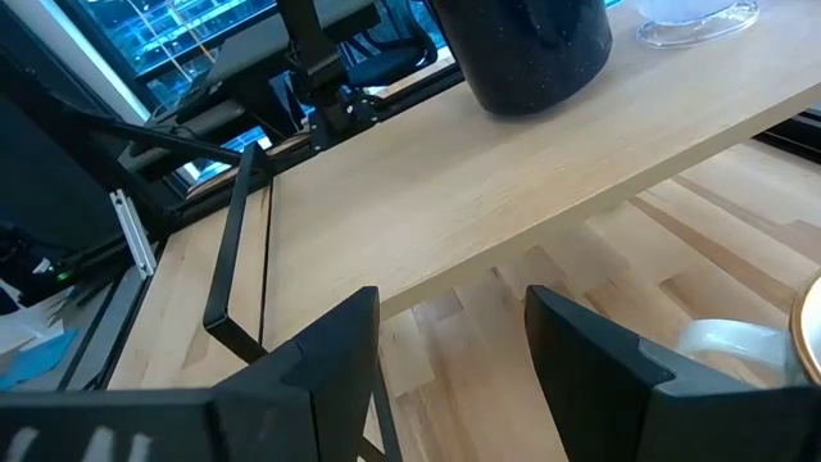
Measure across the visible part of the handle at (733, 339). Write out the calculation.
Real span: about 1.4 cm
Edge pixels: (731, 355), (737, 321)
Apparent span = sqrt((737 - 731)^2 + (355 - 321)^2) = 35 px
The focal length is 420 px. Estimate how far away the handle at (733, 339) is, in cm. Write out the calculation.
Distance = focal length * real span / apparent span = 420 * 1.4 / 35 = 16.8 cm
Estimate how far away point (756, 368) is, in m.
0.244
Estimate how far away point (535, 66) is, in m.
0.229
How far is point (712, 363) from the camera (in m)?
0.255
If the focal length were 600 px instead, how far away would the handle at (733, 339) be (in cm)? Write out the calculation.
Distance = focal length * real span / apparent span = 600 * 1.4 / 35 = 24.0 cm
